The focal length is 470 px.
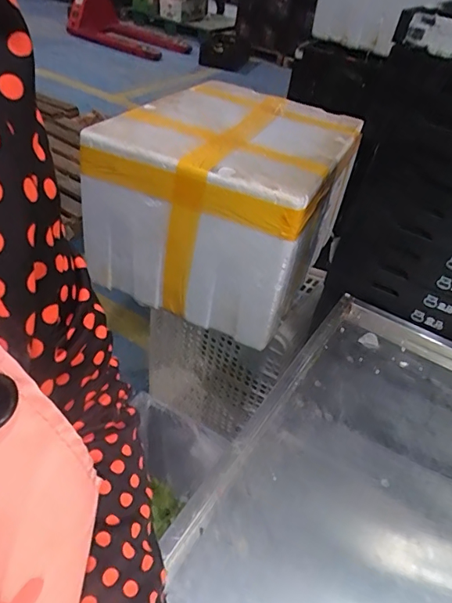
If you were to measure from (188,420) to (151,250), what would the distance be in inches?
23.14

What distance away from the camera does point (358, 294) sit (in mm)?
850

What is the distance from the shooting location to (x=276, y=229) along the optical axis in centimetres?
81.3

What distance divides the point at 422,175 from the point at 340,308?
0.842 ft

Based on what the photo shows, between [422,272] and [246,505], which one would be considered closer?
[246,505]

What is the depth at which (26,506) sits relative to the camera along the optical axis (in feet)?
0.689

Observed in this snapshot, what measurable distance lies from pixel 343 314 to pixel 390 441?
0.827 feet

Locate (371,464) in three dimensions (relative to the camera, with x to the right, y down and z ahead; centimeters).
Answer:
(18.8, 21.0, 61.0)

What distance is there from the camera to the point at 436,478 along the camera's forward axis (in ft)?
1.997

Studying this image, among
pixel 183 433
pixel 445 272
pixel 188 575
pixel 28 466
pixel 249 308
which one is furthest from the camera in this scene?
pixel 183 433

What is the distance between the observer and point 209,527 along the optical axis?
0.518 m

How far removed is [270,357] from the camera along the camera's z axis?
3.671 feet

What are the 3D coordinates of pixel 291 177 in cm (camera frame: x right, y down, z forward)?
(11.8, -22.3, 85.1)

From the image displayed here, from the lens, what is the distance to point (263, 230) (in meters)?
0.825

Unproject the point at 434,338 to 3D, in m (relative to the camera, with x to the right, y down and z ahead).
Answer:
(0.349, 0.062, 0.792)

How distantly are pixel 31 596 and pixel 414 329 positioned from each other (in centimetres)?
71.5

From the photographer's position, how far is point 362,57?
1.719 metres

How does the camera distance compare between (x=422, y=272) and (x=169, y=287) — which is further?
(x=169, y=287)

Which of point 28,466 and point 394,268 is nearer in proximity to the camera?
point 28,466

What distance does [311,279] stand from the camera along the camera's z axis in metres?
1.273

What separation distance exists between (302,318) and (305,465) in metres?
0.616

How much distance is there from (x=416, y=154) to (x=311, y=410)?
42.7cm

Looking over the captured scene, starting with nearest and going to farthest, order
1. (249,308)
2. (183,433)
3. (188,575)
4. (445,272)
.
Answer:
(188,575) → (445,272) → (249,308) → (183,433)
